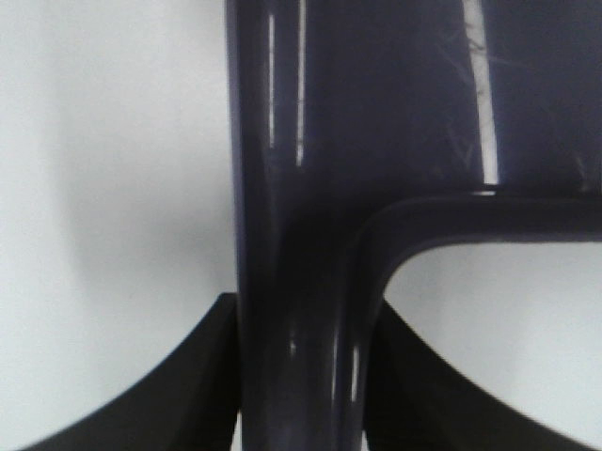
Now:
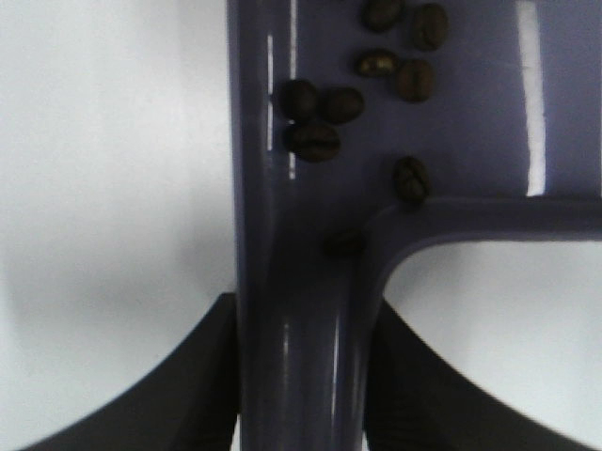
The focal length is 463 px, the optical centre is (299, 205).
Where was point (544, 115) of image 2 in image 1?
out of view
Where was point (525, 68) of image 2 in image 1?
out of view
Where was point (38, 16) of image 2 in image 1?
out of view
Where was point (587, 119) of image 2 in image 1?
out of view
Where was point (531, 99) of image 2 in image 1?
out of view
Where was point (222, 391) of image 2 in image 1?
on the gripper
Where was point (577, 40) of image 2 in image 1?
out of view
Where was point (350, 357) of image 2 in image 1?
moved
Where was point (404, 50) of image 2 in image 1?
out of view
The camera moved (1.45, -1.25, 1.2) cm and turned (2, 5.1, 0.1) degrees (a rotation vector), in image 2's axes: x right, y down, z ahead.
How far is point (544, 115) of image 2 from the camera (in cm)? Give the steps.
Match in image 1: out of view, so can't triangulate
Depth by eye ≈ 13.5 cm
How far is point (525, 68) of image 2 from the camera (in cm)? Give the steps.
Match in image 1: out of view, so can't triangulate
Depth by eye ≈ 13.1 cm
